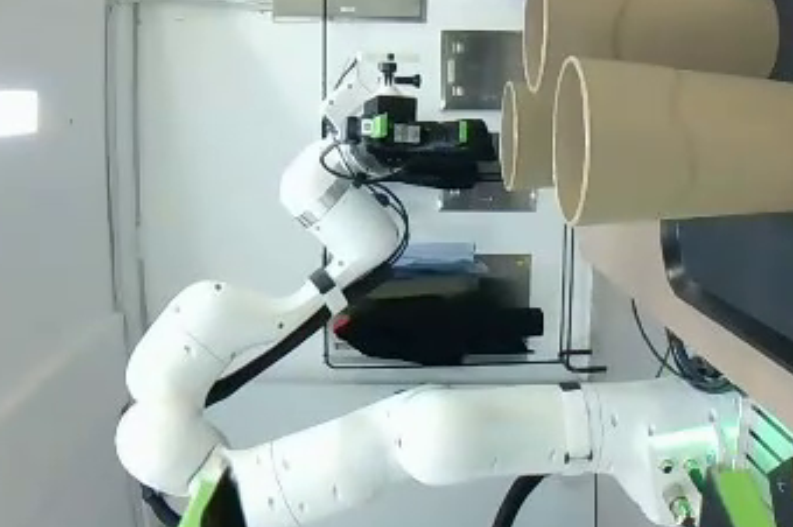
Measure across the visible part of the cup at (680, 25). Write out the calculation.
Real size ≈ 16.7 cm
Endpoints: (525, 25), (777, 25)
Size in pixels = 777 - 525 = 252 px
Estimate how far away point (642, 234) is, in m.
0.838
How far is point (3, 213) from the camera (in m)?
2.799
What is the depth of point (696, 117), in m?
0.392
